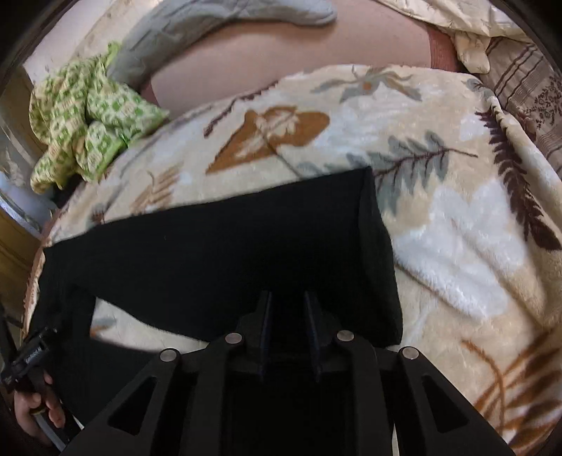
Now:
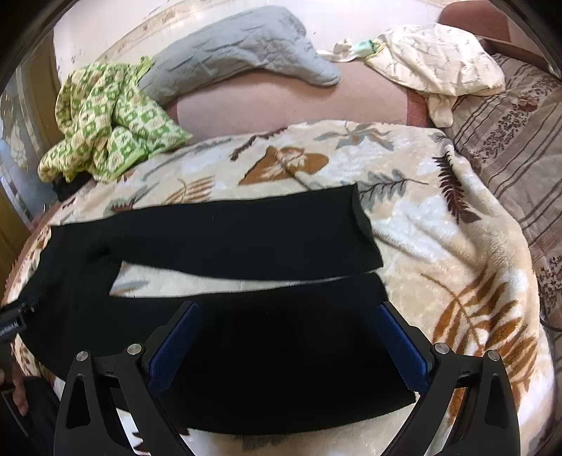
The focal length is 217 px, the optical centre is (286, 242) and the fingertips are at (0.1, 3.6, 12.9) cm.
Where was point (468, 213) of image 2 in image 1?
[544, 227]
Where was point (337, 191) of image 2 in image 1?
[339, 184]
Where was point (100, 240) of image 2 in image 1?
[73, 269]
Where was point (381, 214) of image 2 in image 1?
[412, 217]
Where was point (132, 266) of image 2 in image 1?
[103, 300]
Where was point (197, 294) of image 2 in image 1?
[153, 353]
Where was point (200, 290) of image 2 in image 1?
[159, 343]
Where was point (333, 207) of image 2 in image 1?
[330, 217]
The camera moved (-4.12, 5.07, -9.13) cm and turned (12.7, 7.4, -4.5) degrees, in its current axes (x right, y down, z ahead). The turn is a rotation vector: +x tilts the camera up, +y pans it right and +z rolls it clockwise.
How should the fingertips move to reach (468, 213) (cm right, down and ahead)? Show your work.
Same point in image 1: (544, 227)
Lens distortion: too large to triangulate
Estimated depth ≈ 17.2 cm
Right of the camera ≈ 19.8 cm
Down from the camera ≈ -3.2 cm
Offset = (right, down, depth) - fingertips = (19.8, -3.2, 17.2) - (0.1, 3.6, 12.9) = (19.7, -6.8, 4.3) cm
Between the fingers? no
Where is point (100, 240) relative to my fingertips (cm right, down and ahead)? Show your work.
Same point in image 1: (73, 269)
Lens distortion: too large to triangulate
Estimated depth ≈ 21.2 cm
Right of the camera ≈ -25.0 cm
Down from the camera ≈ -0.2 cm
Offset = (right, down, depth) - fingertips = (-25.0, -0.2, 21.2) - (0.1, 3.6, 12.9) = (-25.1, -3.8, 8.3) cm
Between the fingers? no
